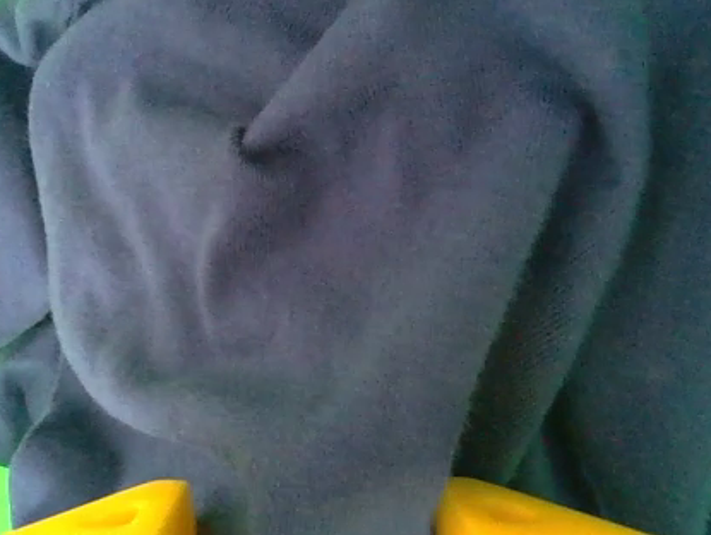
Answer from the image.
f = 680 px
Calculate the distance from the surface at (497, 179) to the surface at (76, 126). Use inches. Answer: Around 3 inches.
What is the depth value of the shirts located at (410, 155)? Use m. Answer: Around 0.09 metres.
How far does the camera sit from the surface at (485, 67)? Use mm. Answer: Around 83 millimetres.
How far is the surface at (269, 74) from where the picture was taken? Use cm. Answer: Around 10 centimetres.
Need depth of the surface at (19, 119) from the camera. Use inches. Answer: Around 6 inches.
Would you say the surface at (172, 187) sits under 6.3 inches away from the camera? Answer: Yes.
